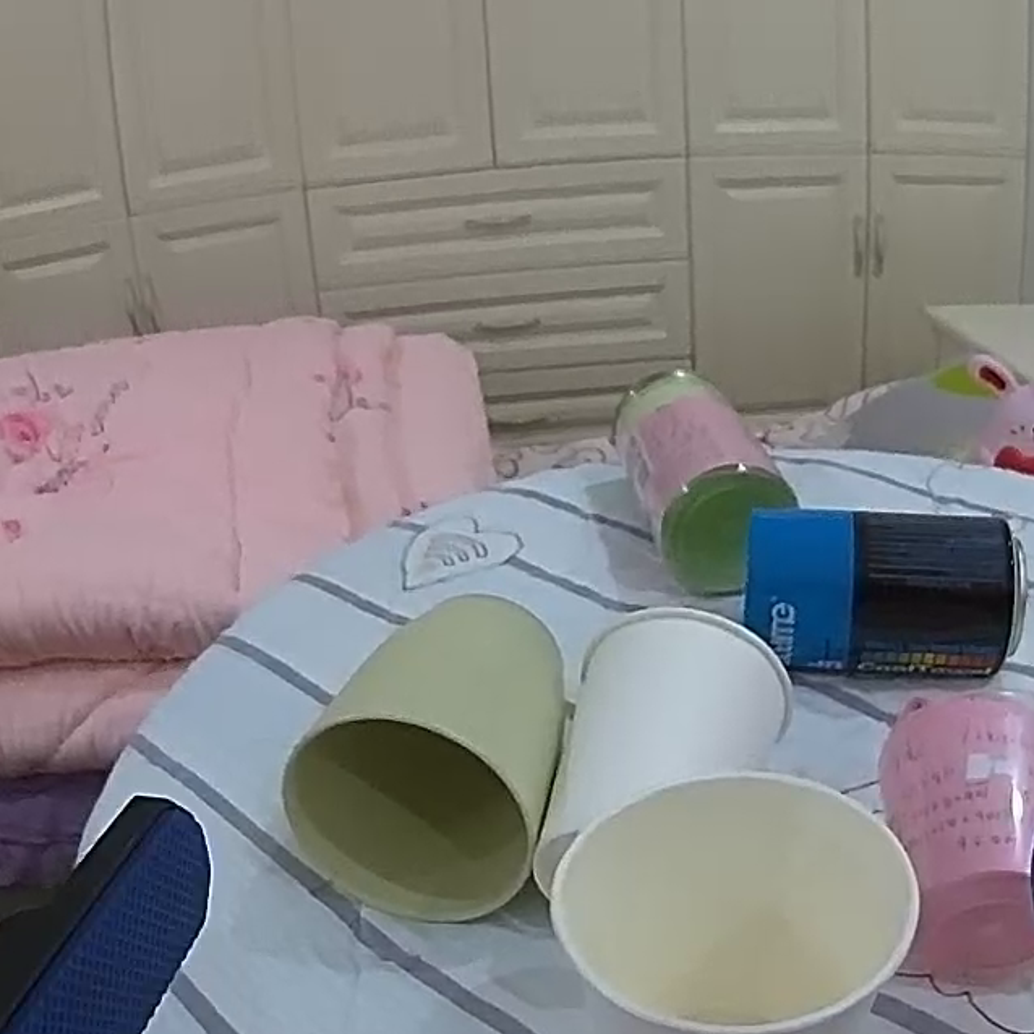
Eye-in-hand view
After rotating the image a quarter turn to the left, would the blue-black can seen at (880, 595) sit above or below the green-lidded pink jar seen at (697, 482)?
Above.
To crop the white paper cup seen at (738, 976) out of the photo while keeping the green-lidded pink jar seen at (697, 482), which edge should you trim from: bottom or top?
Bottom.
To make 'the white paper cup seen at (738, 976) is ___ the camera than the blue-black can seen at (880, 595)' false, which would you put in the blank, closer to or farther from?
Farther from.
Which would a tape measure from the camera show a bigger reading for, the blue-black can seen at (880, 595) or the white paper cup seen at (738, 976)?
The blue-black can.
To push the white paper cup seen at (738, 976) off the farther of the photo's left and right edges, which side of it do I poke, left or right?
Right.
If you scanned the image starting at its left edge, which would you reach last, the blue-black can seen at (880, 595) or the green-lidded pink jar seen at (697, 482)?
The blue-black can.
